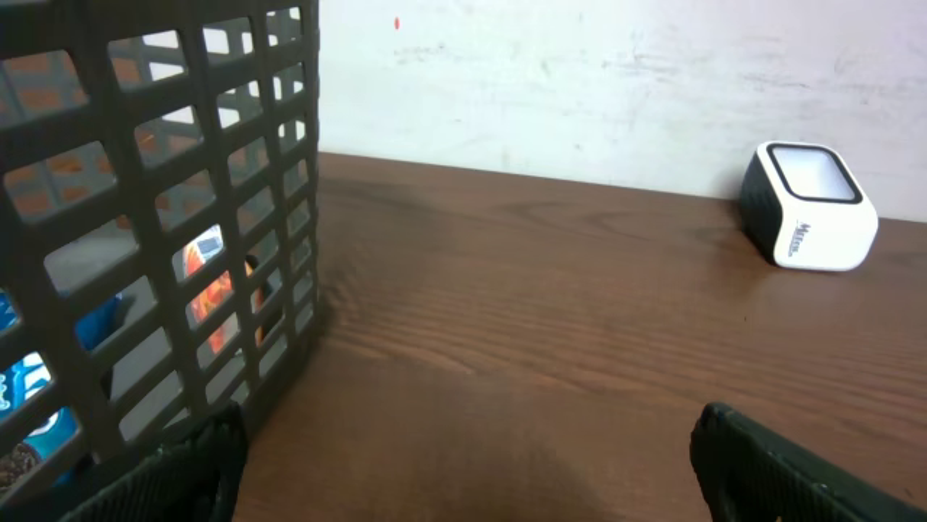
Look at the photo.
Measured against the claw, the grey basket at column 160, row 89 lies left.
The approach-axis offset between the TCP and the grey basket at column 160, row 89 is 79 mm.
